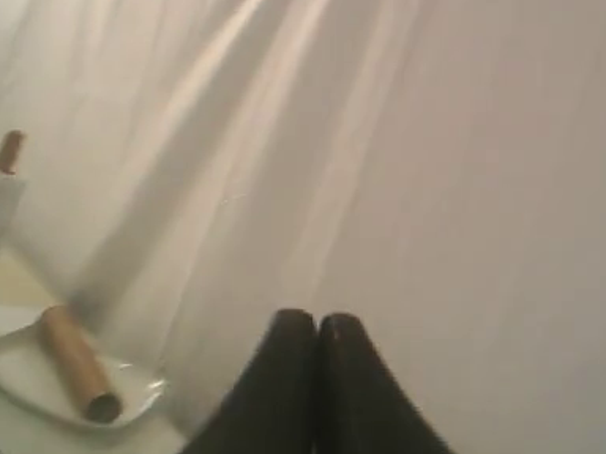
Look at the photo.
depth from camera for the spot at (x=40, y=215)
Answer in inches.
37.9 inches
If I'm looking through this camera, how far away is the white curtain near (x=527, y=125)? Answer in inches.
22.5 inches
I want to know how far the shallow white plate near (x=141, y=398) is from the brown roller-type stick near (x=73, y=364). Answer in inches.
2.8 inches
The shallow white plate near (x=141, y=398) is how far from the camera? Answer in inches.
29.6 inches
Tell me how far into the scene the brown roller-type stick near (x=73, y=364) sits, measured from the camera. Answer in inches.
28.5 inches
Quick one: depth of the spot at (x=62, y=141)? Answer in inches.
37.6 inches
